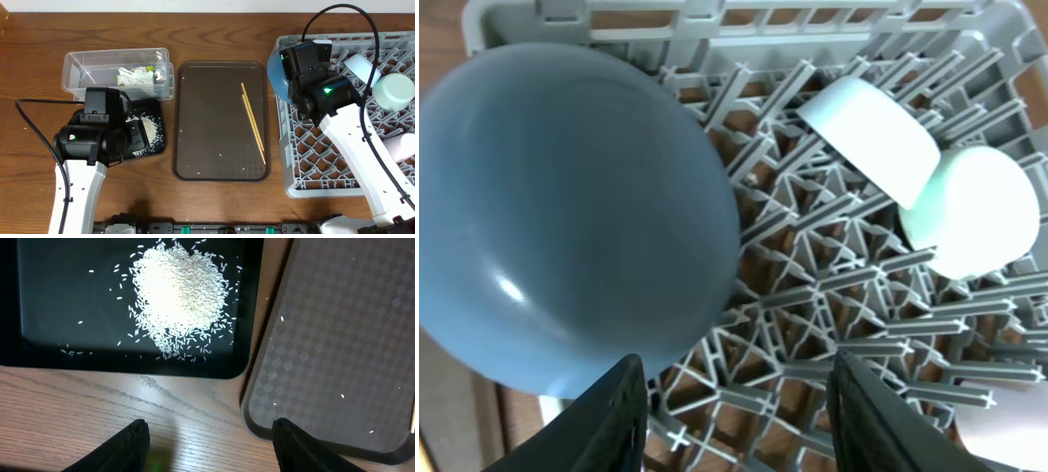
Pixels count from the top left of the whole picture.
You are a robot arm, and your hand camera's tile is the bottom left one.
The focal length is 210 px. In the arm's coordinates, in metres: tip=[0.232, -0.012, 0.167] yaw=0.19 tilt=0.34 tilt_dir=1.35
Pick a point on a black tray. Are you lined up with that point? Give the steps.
Black tray: at (65, 303)
Spot straight below the gripper: (188, 362)
Offset right in the image ~ -0.142 m
Offset up in the image ~ 0.069 m
Image right, in the arm's axes = (cos(yaw), sin(yaw)) = (cos(0.19), sin(0.19)) = (0.982, 0.189)
Image up, in the arm's axes = (-sin(yaw), cos(yaw)) = (-0.189, 0.982)
Move = offset right * image right + offset up * image up = -0.142 * (0.982, 0.189) + 0.069 * (-0.189, 0.982) = (-0.152, 0.041) m
Goal = tip + move = (0.232, -0.012) + (-0.152, 0.041) = (0.080, 0.029) m
Distance to move = sqrt((-0.152)**2 + 0.041**2) = 0.157 m
Lined up (within 0.02 m)? 0.157 >= 0.02, so no
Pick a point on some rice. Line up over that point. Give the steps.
Rice: at (182, 293)
Spot straight below the gripper: (188, 362)
Offset right in the image ~ -0.008 m
Offset up in the image ~ 0.083 m
Image right, in the arm's axes = (cos(yaw), sin(yaw)) = (cos(0.19), sin(0.19)) = (0.982, 0.189)
Image up, in the arm's axes = (-sin(yaw), cos(yaw)) = (-0.189, 0.982)
Move = offset right * image right + offset up * image up = -0.008 * (0.982, 0.189) + 0.083 * (-0.189, 0.982) = (-0.024, 0.080) m
Goal = tip + move = (0.232, -0.012) + (-0.024, 0.080) = (0.208, 0.068) m
Distance to move = sqrt((-0.024)**2 + 0.080**2) = 0.084 m
Lined up to begin with (within 0.02 m)? 0.084 >= 0.02, so no
